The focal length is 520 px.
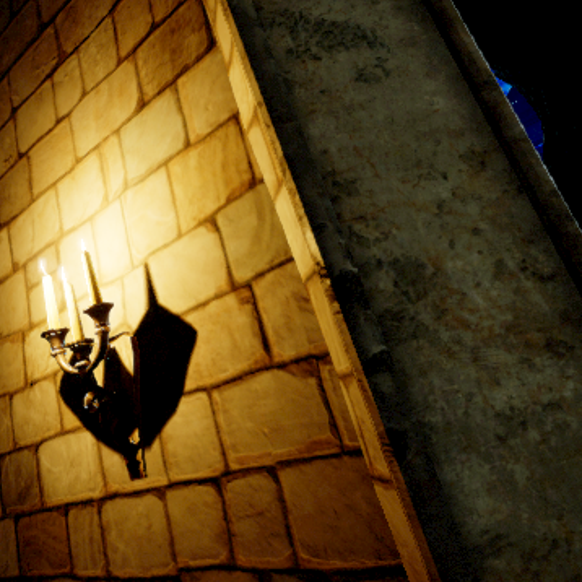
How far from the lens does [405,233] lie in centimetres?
161

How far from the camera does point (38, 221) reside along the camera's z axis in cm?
280

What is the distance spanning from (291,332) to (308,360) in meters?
0.11

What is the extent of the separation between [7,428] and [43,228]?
3.85ft

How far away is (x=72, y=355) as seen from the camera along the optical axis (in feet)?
8.25

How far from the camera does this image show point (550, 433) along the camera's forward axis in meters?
1.48

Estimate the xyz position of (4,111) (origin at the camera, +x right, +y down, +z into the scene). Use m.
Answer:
(-1.87, -1.17, 3.12)

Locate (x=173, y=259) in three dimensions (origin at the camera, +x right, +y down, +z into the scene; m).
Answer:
(-0.51, -0.14, 2.18)

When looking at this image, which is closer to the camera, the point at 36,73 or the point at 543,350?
the point at 543,350

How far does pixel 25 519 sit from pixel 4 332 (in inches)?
41.7

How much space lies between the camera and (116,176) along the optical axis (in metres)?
2.44

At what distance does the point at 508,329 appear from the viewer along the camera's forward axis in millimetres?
1562

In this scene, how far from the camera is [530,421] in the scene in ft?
4.86

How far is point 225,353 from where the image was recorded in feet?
6.54

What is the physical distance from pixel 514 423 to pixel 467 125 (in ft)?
3.07

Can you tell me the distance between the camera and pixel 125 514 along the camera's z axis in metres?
2.22

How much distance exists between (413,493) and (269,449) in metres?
0.65

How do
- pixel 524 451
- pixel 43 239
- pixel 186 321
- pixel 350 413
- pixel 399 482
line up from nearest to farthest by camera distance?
pixel 399 482
pixel 524 451
pixel 350 413
pixel 186 321
pixel 43 239

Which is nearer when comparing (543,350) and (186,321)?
(543,350)

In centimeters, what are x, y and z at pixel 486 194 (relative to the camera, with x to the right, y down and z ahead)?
(59, -30, 171)

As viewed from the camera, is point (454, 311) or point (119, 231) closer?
point (454, 311)

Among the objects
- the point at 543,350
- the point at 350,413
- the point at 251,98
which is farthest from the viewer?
the point at 251,98

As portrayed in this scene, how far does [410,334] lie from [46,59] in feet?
8.87
